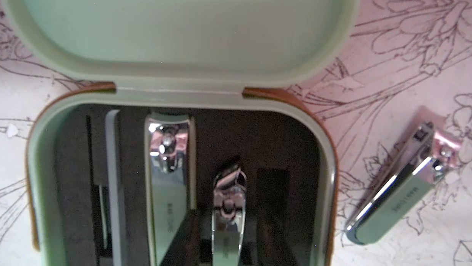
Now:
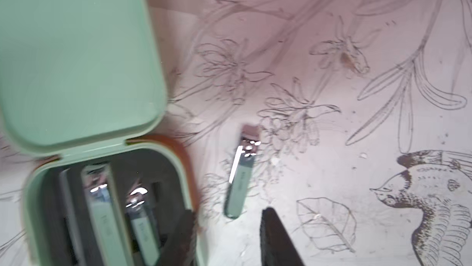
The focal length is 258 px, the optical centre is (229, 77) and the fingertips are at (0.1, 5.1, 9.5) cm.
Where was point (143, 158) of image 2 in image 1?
[262, 126]
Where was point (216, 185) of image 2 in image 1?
[347, 190]
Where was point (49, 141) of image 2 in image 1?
[92, 54]
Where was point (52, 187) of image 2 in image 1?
[86, 134]
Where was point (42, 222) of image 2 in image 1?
[56, 182]
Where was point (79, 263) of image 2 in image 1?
[112, 255]
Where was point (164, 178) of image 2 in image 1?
[294, 168]
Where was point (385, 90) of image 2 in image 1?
out of view
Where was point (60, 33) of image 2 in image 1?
out of view
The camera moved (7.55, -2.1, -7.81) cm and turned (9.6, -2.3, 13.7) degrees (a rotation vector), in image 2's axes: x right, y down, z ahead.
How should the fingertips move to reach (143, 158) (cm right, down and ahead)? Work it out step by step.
Same point in image 1: (262, 126)
Lens distortion: small
With the camera's turn undone = (262, 126) rotated by (-9.6, 2.3, -13.7) degrees = (291, 162)
Shift in x = 291 - 143 = 148 px
Pixels from centre = 291 - 229 = 62 px
Depth = (focal length * move right - pixels from centre * move ahead) / shift = (258 * 7.55 - 62 * (-7.81)) / 148 = (1947.9 - (-484.22)) / 148 = 2432.12 / 148 = 16.4 cm
Right of the camera ≈ -5.5 cm
Down from the camera ≈ 4.8 cm
From the fingertips = (right, down, depth) - fingertips = (-5.5, 4.8, 16.4) - (0.1, 5.1, 9.5) = (-5.6, -0.3, 6.9) cm
Between the fingers? no
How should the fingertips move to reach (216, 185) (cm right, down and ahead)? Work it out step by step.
Same point in image 1: (347, 190)
Lens distortion: small
With the camera's turn undone = (347, 190) rotated by (-9.6, 2.3, -13.7) degrees = (402, 212)
Shift in x = 402 - 216 = 186 px
Pixels from centre = 402 - 229 = 173 px
Depth = (focal length * move right - pixels from centre * move ahead) / shift = (258 * 7.55 - 173 * (-7.81)) / 186 = (1947.9 - (-1351.13)) / 186 = 3299.03 / 186 = 17.7 cm
Right of the camera ≈ -0.9 cm
Down from the camera ≈ 6.9 cm
From the fingertips = (right, down, depth) - fingertips = (-0.9, 6.9, 17.7) - (0.1, 5.1, 9.5) = (-1.0, 1.8, 8.2) cm
Between the fingers? no
